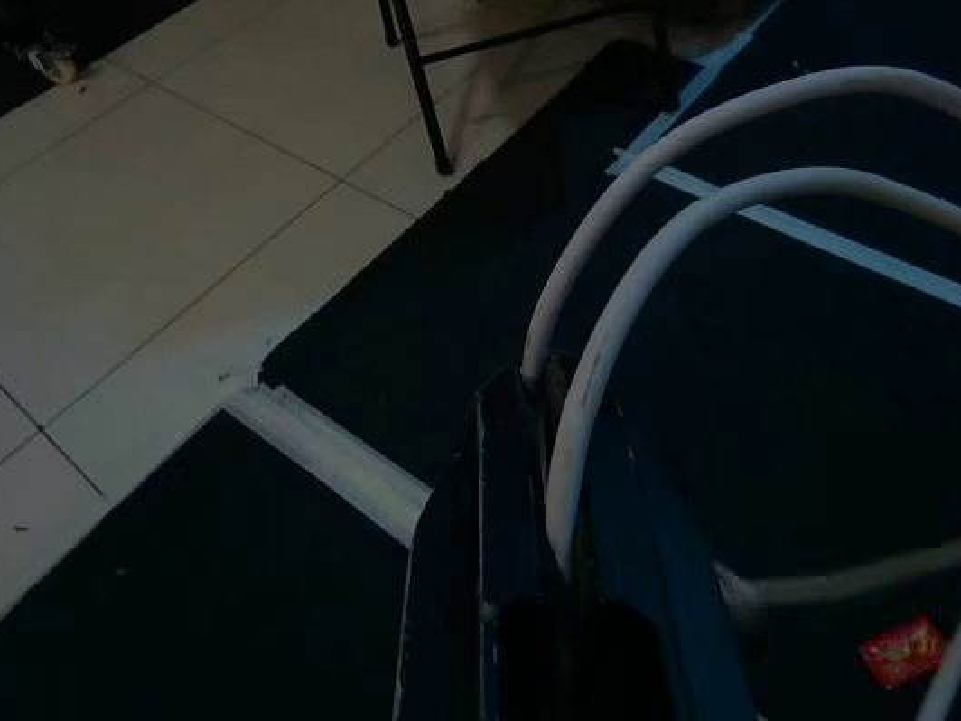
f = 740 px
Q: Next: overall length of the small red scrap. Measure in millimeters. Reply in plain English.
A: The maximum extent of the small red scrap is roughly 68 mm.
